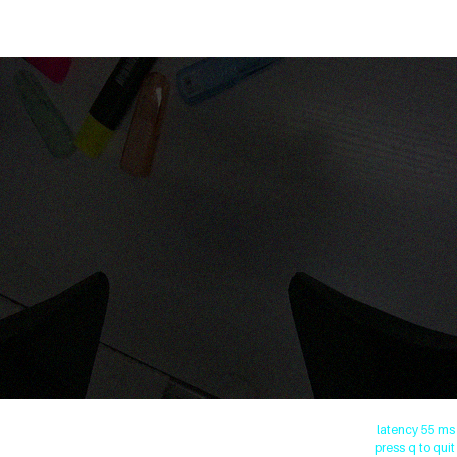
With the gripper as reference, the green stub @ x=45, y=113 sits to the left.
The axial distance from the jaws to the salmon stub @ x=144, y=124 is 15.6 cm.
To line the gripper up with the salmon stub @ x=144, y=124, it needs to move 4.4 cm to the left.
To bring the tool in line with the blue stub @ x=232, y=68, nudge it right.
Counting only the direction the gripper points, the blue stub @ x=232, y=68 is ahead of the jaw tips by 15.7 cm.
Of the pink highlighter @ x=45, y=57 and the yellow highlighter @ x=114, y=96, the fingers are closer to the yellow highlighter.
